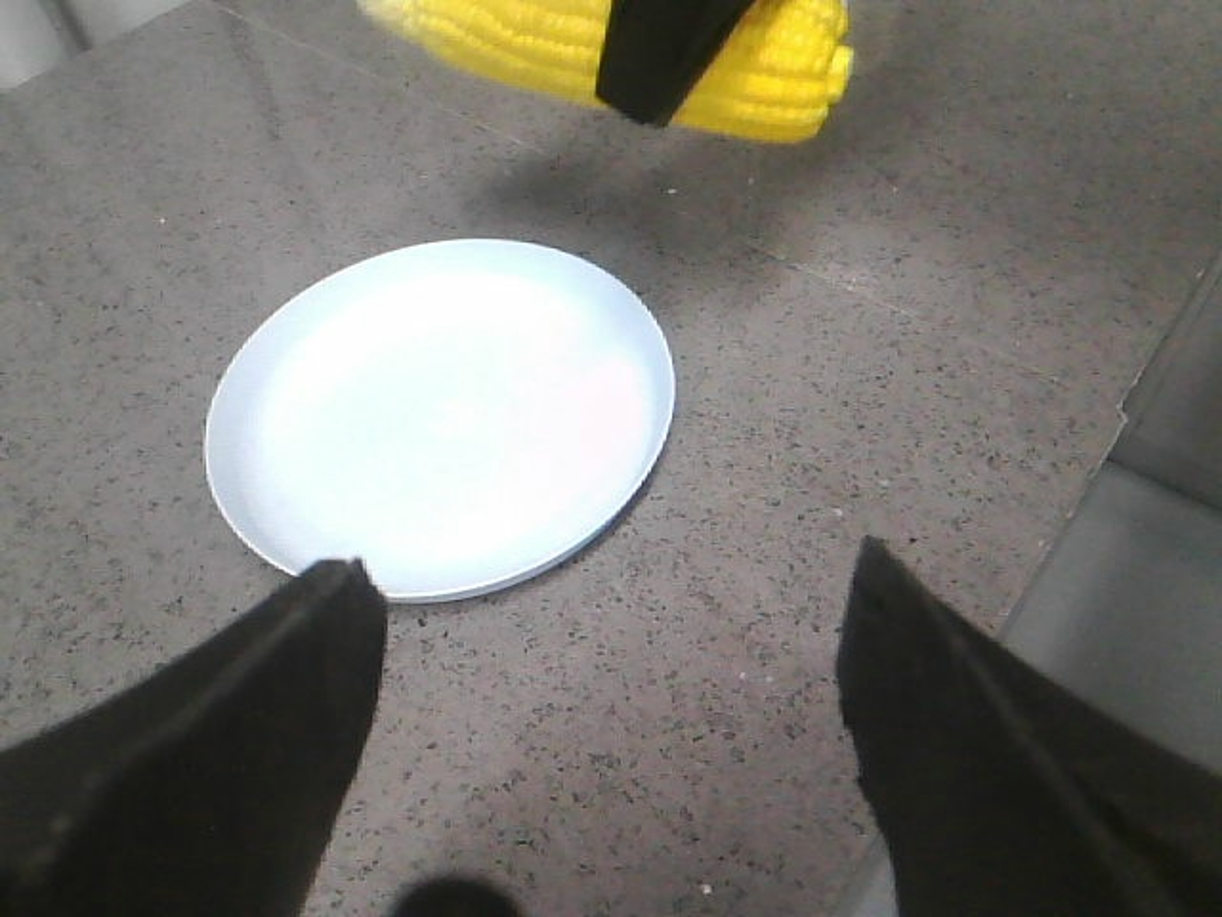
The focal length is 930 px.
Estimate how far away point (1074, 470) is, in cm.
34.9
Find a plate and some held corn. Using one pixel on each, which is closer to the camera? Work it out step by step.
Plate: at (442, 409), depth ≈ 38.6 cm
Held corn: at (518, 42), depth ≈ 33.1 cm
Depths: 33.1 < 38.6
Closer: held corn
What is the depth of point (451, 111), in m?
0.539
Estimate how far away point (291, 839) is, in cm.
9.3
